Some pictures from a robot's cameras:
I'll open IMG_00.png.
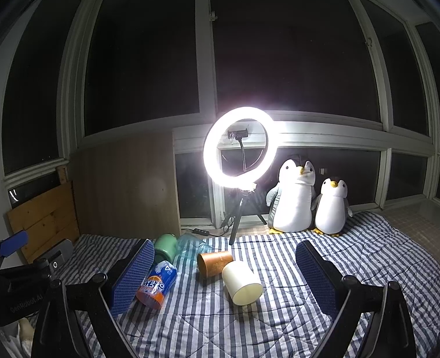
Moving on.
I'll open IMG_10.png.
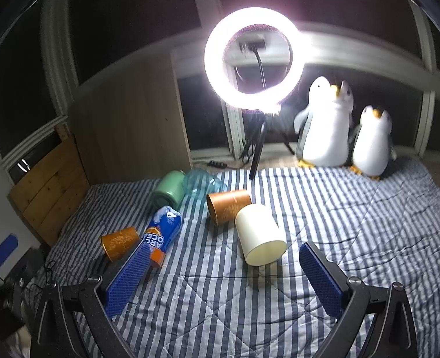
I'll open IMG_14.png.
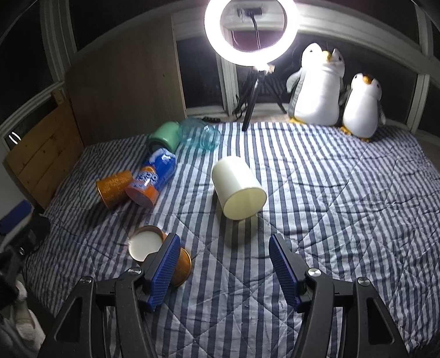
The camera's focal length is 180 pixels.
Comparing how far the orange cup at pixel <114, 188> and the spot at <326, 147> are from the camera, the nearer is the orange cup at pixel <114, 188>.
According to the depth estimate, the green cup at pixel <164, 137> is 448 mm from the camera.
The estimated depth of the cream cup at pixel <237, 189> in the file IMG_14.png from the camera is 270 mm.
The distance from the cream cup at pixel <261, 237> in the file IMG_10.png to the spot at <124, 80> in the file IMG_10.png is 623 mm.
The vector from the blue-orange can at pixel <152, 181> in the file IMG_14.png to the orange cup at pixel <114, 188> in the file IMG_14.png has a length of 99 mm.
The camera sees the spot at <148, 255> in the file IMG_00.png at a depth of 100 mm.
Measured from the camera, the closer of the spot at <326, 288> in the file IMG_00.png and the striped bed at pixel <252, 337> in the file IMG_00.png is the spot at <326, 288> in the file IMG_00.png.
